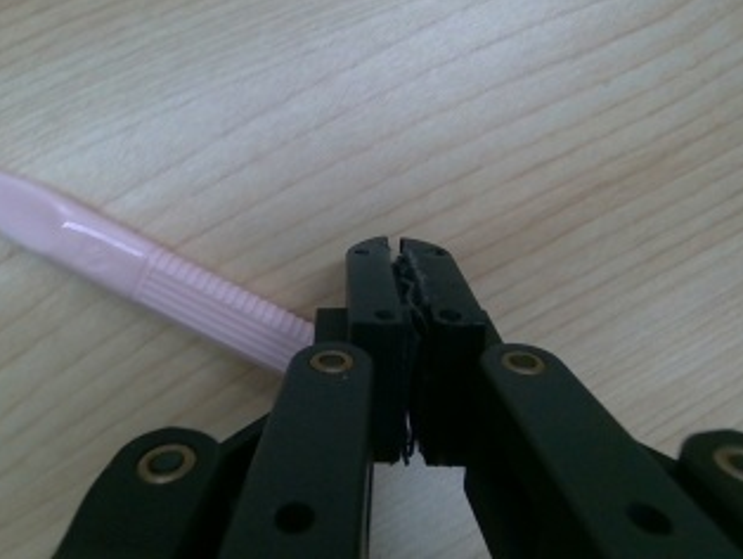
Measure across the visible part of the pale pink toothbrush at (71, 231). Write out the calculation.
Actual size ≈ 1.2 cm
Edges: (57, 261), (83, 207)
Size in pixels = √((83 − 57)² + (261 − 207)²) = 60 px
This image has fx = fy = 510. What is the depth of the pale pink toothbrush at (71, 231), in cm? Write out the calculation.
Distance = focal length × actual size ÷ size in pixels = 510 × 1.2 ÷ 60 = 10.2 cm
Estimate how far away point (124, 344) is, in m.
0.105
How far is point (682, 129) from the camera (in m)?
0.119
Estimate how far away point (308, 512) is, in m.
0.050
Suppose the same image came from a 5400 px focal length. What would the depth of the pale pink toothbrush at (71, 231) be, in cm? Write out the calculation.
Distance = focal length × actual size ÷ size in pixels = 5400 × 1.2 ÷ 60 = 108.0 cm
